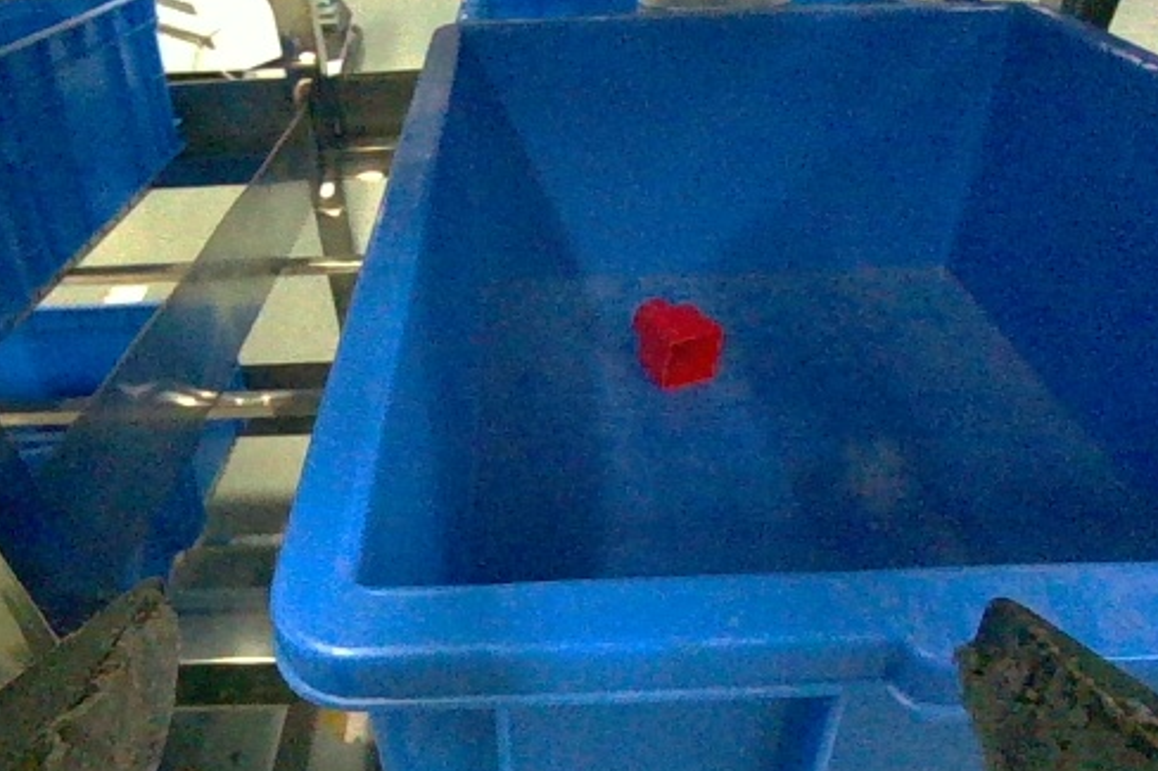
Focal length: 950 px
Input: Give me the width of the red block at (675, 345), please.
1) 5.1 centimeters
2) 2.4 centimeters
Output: 1) 5.1 centimeters
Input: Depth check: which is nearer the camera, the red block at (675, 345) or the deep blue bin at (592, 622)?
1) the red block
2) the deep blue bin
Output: 2) the deep blue bin
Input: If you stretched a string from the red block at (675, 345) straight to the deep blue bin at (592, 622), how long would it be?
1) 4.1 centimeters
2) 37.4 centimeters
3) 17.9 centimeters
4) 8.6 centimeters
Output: 2) 37.4 centimeters
